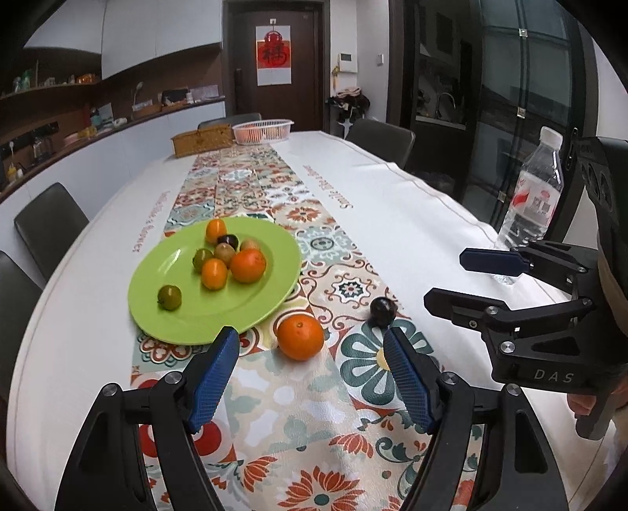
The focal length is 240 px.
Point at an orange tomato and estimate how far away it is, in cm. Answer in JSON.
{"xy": [299, 332], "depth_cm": 18.6}
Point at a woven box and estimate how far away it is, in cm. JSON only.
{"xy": [212, 137], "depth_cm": 82.9}
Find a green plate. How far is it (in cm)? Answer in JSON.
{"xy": [238, 306], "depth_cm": 23.7}
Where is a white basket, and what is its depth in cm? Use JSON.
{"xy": [256, 132], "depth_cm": 85.9}
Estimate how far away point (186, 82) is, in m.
1.392
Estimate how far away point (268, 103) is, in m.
1.926
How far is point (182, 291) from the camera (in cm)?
25.5
